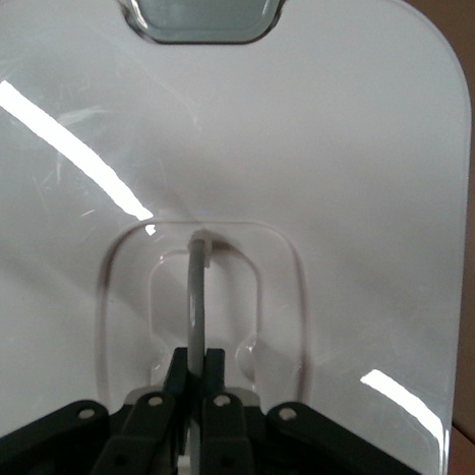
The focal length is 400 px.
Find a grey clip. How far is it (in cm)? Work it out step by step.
Pixel: (173, 14)
Endpoints: (130, 14), (275, 14)
Apparent size = 275 − 130 = 145 px
Actual size ≈ 5.9 cm
Distance from the camera = focal length × actual size ÷ apparent size = 400 × 5.9 ÷ 145 = 16.3 cm
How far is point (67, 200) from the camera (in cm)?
16.9
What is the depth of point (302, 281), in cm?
17.6
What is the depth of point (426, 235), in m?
0.17
